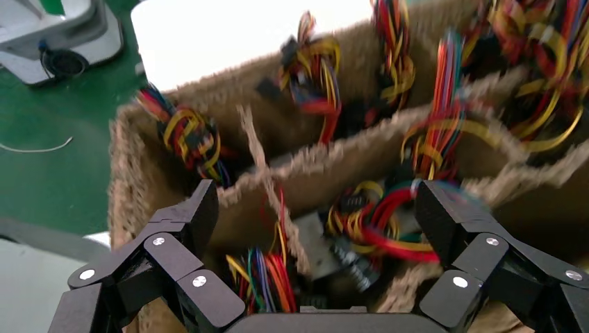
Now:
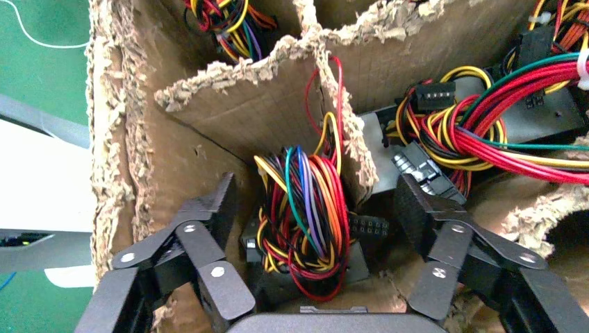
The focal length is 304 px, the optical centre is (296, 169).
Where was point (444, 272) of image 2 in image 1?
on the gripper
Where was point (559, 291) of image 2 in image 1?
on the gripper
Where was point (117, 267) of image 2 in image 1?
on the gripper
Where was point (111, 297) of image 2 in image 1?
on the gripper
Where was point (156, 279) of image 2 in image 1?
on the gripper
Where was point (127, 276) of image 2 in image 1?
on the gripper
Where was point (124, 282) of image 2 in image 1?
on the gripper
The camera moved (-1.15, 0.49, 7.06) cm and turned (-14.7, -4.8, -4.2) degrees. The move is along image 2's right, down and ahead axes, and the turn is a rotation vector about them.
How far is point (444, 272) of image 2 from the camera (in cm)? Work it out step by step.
In image 1: it moves with the camera, so can't triangulate
Estimated depth ≈ 8.3 cm
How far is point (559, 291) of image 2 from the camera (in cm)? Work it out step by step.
In image 1: it moves with the camera, so can't triangulate
Estimated depth ≈ 7.8 cm
